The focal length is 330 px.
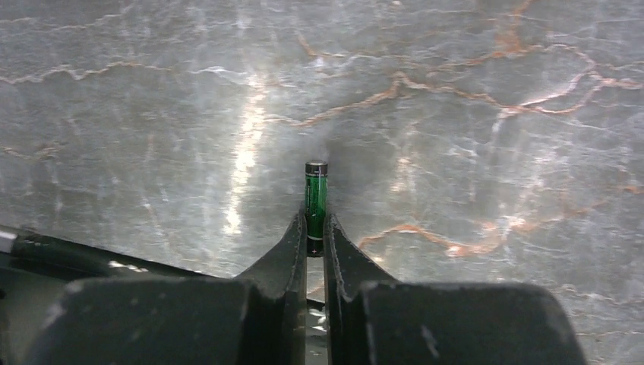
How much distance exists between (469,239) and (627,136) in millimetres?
79

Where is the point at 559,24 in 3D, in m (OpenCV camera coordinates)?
(0.097, -0.064, 0.132)

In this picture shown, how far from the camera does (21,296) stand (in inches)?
6.27

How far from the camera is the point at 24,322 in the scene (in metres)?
0.162

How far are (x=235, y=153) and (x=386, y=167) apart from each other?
68 mm

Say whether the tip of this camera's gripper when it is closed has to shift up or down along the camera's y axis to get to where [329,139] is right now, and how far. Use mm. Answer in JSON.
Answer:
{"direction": "up", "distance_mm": 36}

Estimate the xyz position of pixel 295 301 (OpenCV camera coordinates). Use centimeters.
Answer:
(-0.5, 2.3, 6.4)

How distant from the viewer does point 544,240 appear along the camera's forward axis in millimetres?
153

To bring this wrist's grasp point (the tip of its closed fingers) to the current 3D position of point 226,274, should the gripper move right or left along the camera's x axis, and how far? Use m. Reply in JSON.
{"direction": "left", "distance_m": 0.045}

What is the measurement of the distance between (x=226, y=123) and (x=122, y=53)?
52 millimetres

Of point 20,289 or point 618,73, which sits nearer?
point 618,73

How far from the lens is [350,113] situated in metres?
0.142

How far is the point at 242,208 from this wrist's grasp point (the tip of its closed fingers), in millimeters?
35

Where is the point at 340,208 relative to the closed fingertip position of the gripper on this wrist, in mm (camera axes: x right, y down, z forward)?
(11, -5, 2)

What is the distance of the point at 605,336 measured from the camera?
16.3 centimetres

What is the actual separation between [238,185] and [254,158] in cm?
1.5

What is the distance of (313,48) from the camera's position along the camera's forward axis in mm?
136

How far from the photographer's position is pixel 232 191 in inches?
5.96

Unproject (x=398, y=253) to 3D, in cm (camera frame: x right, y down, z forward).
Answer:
(3.7, 3.3, 15.6)

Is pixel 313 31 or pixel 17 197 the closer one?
pixel 313 31

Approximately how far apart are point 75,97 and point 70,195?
0.151 ft

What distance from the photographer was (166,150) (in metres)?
0.148

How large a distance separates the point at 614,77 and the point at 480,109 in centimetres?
5.5

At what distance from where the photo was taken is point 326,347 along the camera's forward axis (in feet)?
0.552
